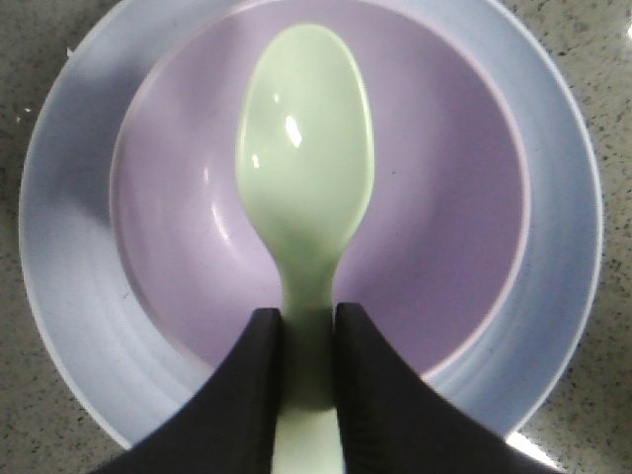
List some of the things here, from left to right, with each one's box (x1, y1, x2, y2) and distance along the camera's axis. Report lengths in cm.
light blue plate: [20, 0, 602, 446]; 19.3 cm
purple bowl: [111, 0, 529, 374]; 19.0 cm

